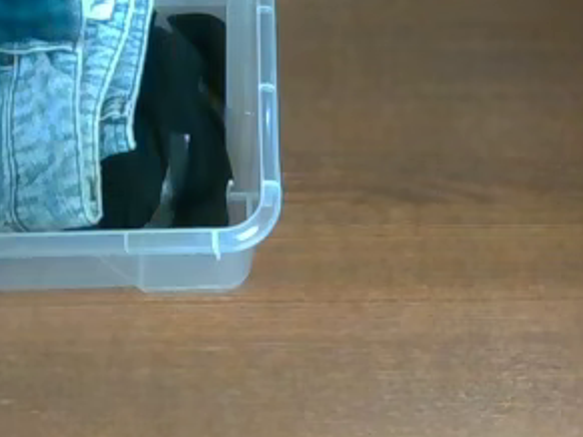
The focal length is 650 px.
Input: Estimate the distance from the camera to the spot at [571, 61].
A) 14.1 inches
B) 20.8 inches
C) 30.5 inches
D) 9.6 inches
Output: B) 20.8 inches
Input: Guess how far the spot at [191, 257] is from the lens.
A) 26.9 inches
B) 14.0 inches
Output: B) 14.0 inches
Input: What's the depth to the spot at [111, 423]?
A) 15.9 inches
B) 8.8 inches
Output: A) 15.9 inches
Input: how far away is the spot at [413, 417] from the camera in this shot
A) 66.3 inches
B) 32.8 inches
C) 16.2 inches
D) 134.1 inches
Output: C) 16.2 inches
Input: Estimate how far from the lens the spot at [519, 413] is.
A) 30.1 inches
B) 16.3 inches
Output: B) 16.3 inches
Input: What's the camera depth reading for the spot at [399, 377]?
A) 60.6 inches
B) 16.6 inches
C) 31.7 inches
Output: B) 16.6 inches
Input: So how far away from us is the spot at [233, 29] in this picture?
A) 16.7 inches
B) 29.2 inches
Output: A) 16.7 inches
